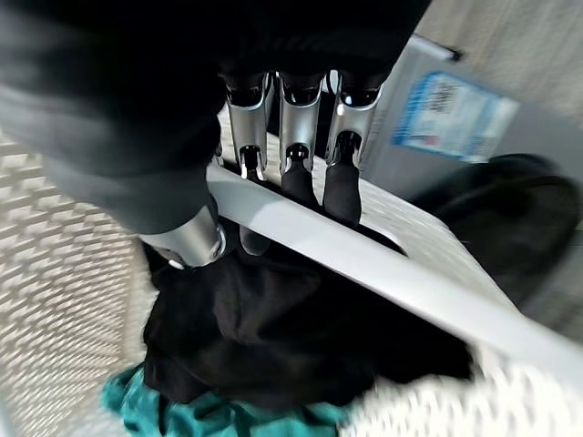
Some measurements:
Q1. So how far away from us is point 428,306 in this picture?
A1. Approx. 9.6 centimeters

Q2. Of point 440,132 and point 512,406, which is a longer way from the camera?
A2. Point 440,132

Q3. How long would a straight line from point 224,337 to point 552,362 be?
A3. Approx. 13.7 centimeters

Q4. Is point 566,364 nearer the camera than point 224,337 is? Reply YES or NO.
A4. YES

Q5. please estimate depth for point 552,362
A5. Approx. 10.0 centimeters

Q6. How far from the camera would you say point 344,240 is?
A6. Approx. 9.8 centimeters

Q7. I'm wondering how far point 440,132 is from point 566,364.
A7. Approx. 23.5 centimeters

